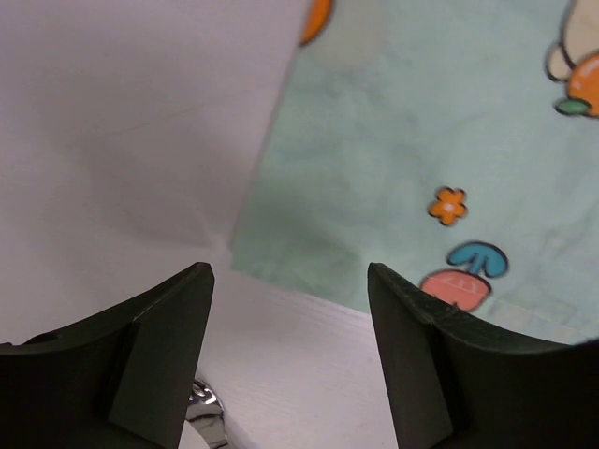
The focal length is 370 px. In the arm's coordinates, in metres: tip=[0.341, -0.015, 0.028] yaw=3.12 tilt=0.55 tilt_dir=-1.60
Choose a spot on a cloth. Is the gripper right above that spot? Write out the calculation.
Cloth: pixel (431, 153)
Where the gripper would land: (288, 256)
Error right in the image ≈ 0.058 m
Error up in the image ≈ 0.044 m
Image right, in the arm's axes = (cos(yaw), sin(yaw)) = (cos(3.12), sin(3.12)) = (-1.000, 0.022)
Image up, in the arm's axes = (-sin(yaw), cos(yaw)) = (-0.022, -1.000)
Move = error right × image right + error up × image up = 0.058 × (-1.000, 0.022) + 0.044 × (-0.022, -1.000) = (-0.059, -0.043) m
New position = tip + move = (0.341, -0.015) + (-0.059, -0.043) = (0.282, -0.058) m
Distance to move = √((-0.059)² + (-0.043)²) = 0.073 m
Lined up (within 0.02 m)? 0.073 ≥ 0.02, so no
